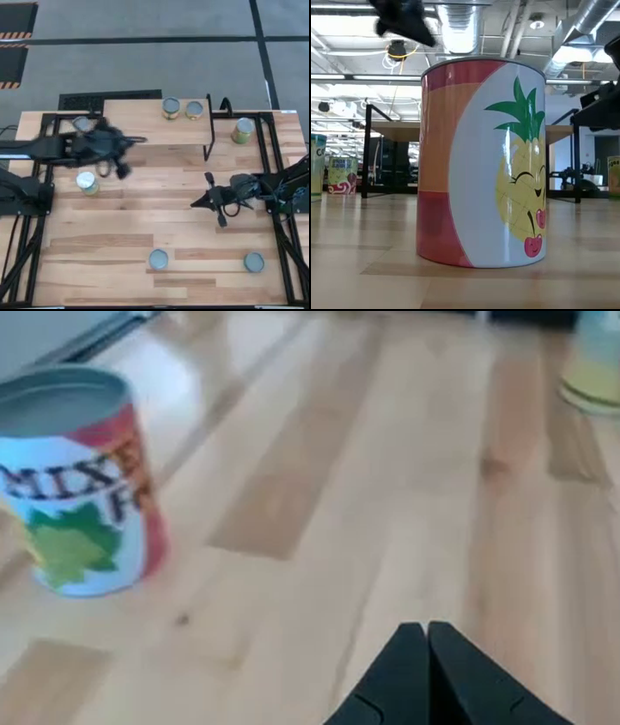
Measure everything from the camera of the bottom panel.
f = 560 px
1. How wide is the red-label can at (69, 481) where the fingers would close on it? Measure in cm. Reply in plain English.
Measured across, the red-label can at (69, 481) comes to 5.6cm.
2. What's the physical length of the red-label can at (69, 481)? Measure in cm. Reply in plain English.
From one end to the other, the red-label can at (69, 481) is roughly 10.1cm.
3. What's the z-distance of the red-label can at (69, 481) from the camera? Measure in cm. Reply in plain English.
Measured from the camera, the red-label can at (69, 481) is 22.0cm away.
